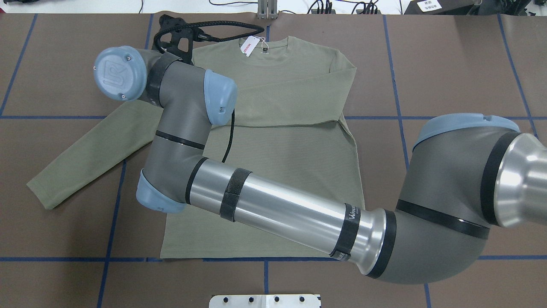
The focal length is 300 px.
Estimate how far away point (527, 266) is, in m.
0.762
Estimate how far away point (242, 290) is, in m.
0.732
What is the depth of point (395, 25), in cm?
102.8
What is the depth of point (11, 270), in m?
0.737
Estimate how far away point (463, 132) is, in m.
0.372
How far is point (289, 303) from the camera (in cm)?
70.6
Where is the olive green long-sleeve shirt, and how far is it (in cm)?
(291, 123), 88.8 cm
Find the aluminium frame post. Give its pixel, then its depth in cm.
(267, 9), 99.0 cm
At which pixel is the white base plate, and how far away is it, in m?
(269, 300), 0.705 m
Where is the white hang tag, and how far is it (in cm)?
(250, 43), 98.4 cm
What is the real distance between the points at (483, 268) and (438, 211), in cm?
55.4
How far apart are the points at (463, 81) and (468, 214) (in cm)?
75.4
